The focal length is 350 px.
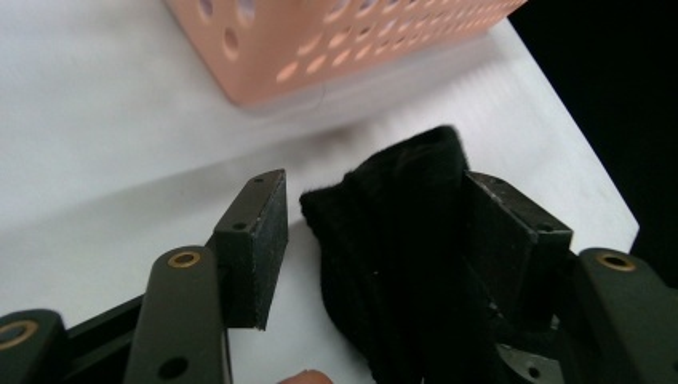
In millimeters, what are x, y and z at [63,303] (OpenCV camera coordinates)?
(-68, 27, 85)

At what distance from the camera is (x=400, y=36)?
158 millimetres

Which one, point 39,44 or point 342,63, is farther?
point 342,63

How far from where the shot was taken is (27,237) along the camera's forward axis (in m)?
0.086

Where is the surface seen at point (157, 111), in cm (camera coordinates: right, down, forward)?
(-6.0, -2.7, 11.4)

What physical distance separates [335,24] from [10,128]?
94 millimetres

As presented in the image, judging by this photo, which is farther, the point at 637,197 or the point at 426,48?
the point at 637,197

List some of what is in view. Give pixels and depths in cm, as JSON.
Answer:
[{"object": "cloth", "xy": [400, 247], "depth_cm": 9.0}]

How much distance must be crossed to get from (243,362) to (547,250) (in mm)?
87

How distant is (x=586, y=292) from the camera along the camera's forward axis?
0.197 ft

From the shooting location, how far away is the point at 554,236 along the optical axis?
67 millimetres

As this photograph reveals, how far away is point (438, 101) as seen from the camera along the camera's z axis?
212mm

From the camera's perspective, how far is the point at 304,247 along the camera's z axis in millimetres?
126

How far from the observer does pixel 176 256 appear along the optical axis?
69 mm

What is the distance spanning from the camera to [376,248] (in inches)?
3.66

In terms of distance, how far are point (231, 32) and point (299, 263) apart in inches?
3.15

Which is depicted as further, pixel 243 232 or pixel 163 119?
pixel 163 119

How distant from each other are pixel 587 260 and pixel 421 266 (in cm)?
3.6
